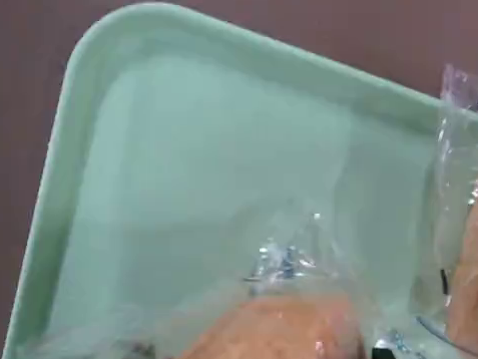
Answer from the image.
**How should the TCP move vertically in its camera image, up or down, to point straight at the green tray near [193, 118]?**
up

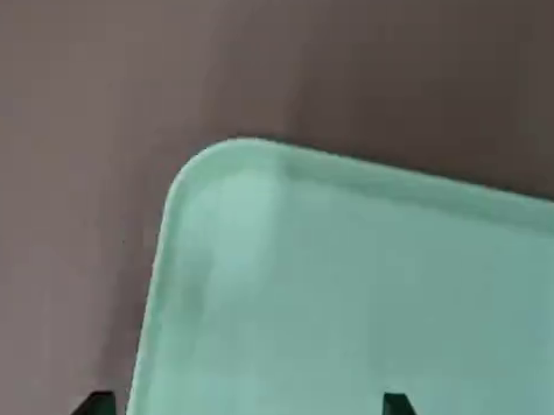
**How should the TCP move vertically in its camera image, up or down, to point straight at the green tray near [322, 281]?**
up

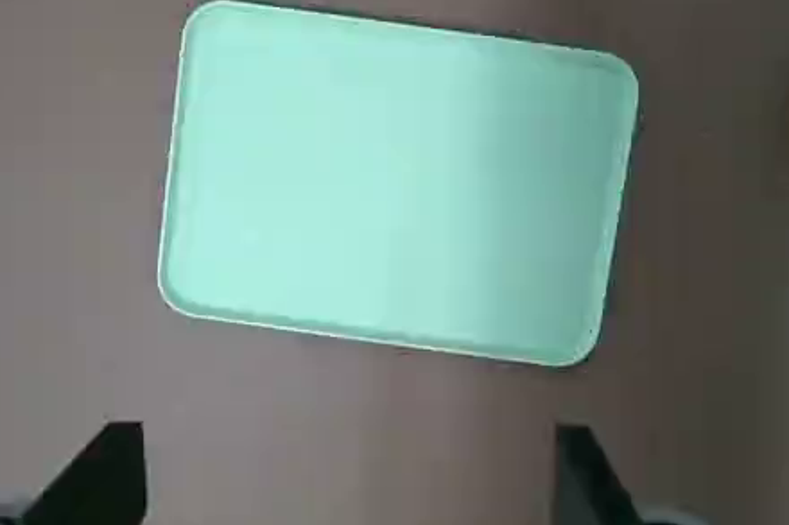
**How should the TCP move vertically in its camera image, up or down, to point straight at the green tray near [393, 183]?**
up

